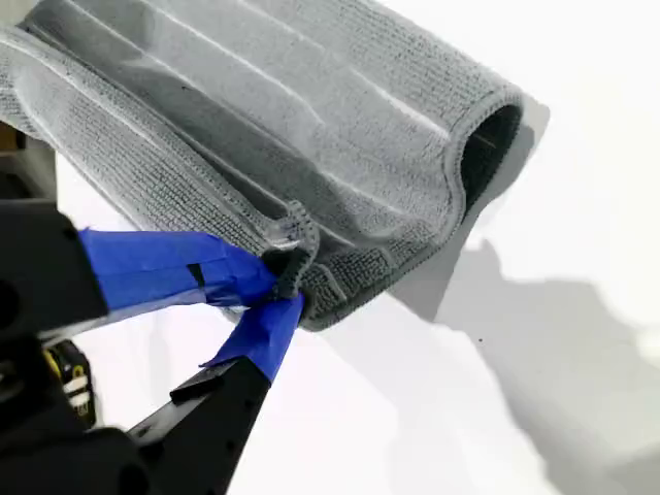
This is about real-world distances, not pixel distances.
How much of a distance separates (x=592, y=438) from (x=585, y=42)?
0.141m

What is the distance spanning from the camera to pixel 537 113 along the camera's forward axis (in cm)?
16.5

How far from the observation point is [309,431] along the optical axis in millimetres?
301

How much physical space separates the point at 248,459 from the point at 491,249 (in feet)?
0.900

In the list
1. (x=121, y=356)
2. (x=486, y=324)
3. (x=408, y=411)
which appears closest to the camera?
(x=486, y=324)

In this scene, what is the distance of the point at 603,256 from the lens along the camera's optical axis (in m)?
0.161

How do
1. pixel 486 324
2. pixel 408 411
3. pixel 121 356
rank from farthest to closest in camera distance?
pixel 121 356 > pixel 408 411 > pixel 486 324

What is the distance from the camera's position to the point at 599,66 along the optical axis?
0.150 metres

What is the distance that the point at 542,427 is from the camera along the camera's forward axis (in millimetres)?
189

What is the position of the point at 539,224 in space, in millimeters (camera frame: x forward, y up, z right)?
(173, 8, 77)

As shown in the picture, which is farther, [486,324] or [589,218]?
[486,324]

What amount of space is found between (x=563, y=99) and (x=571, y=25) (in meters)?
0.023

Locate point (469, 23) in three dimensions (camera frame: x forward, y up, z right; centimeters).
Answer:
(17.5, 8.3, 5.1)

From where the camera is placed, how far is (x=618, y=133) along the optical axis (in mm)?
150

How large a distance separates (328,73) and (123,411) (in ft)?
1.688

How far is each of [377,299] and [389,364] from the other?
0.034 m

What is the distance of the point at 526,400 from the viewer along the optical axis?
191 mm

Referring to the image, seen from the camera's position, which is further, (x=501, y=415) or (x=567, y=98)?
(x=501, y=415)

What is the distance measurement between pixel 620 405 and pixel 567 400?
1.8 cm

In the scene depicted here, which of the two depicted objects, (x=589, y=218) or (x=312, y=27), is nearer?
(x=589, y=218)

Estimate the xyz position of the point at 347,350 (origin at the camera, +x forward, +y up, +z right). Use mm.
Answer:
(261, -58, 8)

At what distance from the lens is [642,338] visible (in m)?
0.157

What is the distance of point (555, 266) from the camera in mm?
172
